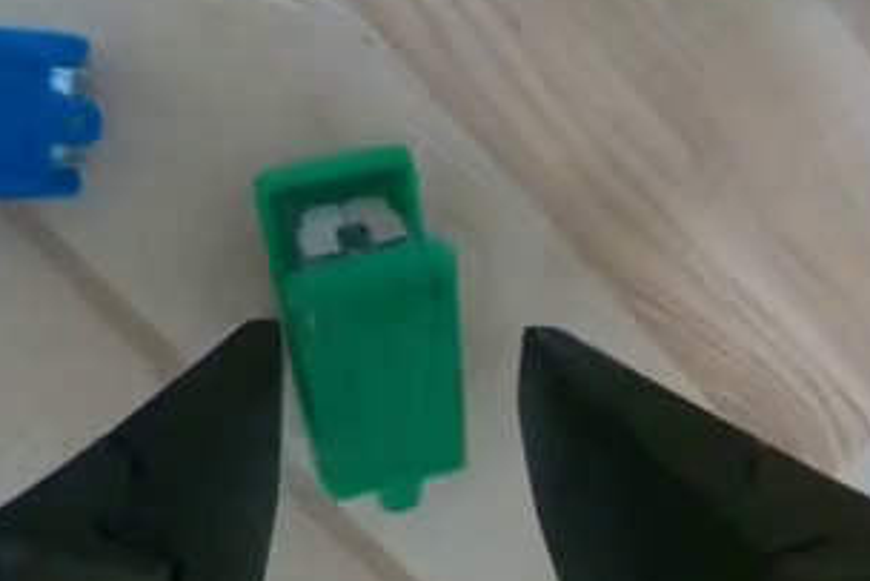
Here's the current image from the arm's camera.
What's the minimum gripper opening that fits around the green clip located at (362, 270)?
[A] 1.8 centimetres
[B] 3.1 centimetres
A
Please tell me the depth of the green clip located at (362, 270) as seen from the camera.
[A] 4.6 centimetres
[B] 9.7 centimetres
B
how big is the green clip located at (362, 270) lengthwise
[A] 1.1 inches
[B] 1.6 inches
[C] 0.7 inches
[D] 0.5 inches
B
